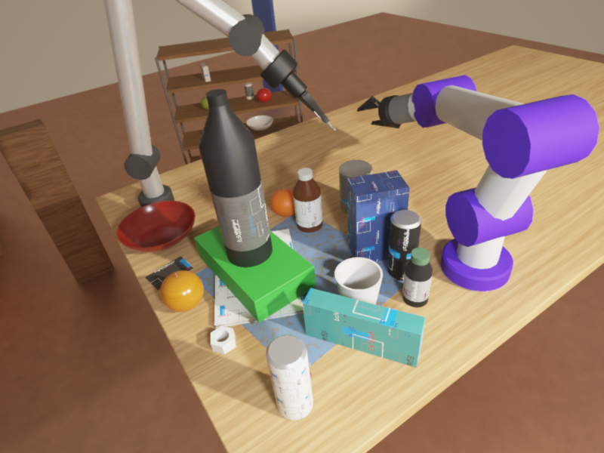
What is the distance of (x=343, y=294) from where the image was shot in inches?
27.55

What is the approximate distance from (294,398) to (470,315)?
1.146ft

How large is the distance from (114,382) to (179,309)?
1172 millimetres

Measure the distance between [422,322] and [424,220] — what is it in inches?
14.47

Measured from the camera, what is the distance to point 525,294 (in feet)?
2.47

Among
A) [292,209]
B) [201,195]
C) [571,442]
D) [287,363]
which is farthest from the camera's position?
[571,442]

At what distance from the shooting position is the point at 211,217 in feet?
3.33

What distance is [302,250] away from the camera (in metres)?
0.90

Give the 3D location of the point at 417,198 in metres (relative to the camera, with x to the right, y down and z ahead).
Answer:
(0.277, -0.068, 1.008)

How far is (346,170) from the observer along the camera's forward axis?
924mm

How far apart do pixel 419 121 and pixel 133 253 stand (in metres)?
0.70

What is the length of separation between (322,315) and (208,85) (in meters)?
1.92

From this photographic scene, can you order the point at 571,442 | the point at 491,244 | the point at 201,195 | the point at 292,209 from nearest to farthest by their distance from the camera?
the point at 491,244, the point at 292,209, the point at 201,195, the point at 571,442

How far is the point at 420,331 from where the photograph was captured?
0.61 metres

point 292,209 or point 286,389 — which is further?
point 292,209

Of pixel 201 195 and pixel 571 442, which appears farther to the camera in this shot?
pixel 571 442

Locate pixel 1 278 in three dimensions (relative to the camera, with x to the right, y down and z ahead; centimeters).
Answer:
(-159.3, 27.8, 223.6)

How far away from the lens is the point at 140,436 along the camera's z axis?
1.50 m

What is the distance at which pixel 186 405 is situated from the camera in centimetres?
158.0

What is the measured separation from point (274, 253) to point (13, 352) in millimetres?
1674

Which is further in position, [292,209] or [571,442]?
[571,442]

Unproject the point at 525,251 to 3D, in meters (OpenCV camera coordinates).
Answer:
(0.442, 0.050, 0.836)

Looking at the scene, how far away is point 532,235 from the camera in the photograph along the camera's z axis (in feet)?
2.86
